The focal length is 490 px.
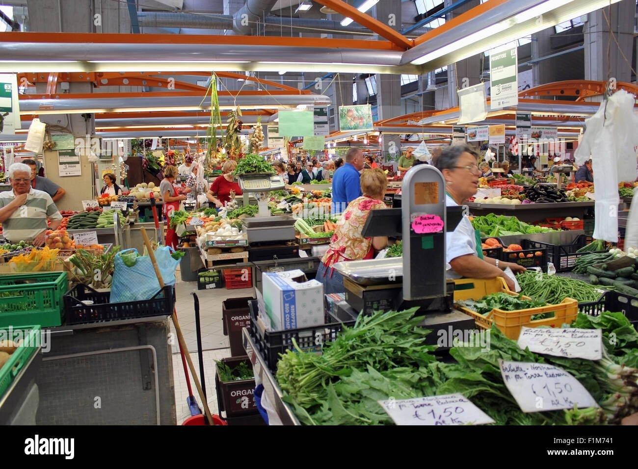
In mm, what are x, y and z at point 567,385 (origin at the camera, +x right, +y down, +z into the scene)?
(905, 551, 1796)

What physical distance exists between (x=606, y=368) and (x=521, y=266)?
1971mm

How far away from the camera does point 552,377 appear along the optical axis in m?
1.81

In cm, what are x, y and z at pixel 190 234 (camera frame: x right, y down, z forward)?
(-230, 0, 880)

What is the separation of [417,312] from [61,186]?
8760 millimetres

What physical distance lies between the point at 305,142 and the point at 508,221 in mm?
4451

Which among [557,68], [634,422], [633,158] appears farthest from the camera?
[557,68]

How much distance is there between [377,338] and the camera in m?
2.12

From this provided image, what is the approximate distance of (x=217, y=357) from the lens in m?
5.23

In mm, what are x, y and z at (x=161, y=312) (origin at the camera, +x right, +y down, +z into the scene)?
(-1044, 517, 3275)

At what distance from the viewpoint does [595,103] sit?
10.6 metres

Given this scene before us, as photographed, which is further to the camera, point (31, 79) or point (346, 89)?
point (346, 89)

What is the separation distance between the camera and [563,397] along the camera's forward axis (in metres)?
1.75

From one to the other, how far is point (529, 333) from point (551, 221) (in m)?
7.31

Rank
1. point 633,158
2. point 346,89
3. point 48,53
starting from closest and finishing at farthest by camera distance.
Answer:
point 633,158 < point 48,53 < point 346,89

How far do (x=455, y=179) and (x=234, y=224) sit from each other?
440 cm

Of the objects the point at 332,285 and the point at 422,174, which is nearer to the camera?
the point at 422,174

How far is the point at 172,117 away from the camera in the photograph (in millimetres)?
11078

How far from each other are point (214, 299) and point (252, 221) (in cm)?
205

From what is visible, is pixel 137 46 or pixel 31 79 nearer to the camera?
pixel 137 46

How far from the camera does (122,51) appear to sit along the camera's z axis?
13.9ft

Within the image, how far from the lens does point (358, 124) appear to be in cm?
1009

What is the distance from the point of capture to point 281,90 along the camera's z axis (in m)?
9.14
